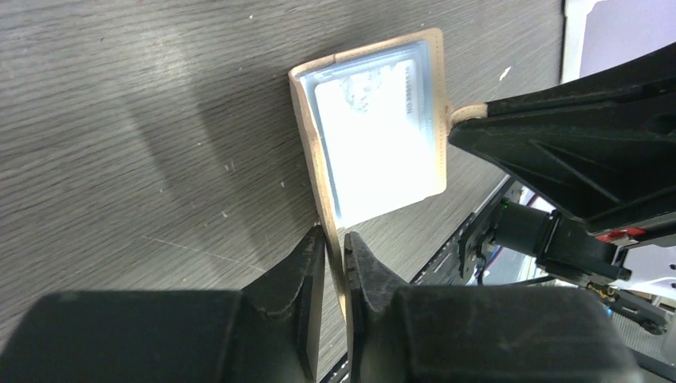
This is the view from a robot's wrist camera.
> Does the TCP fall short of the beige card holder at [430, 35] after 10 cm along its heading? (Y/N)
N
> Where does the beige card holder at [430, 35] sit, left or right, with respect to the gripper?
Right
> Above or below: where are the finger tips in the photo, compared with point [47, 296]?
Above
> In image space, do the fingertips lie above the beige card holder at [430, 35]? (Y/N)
N
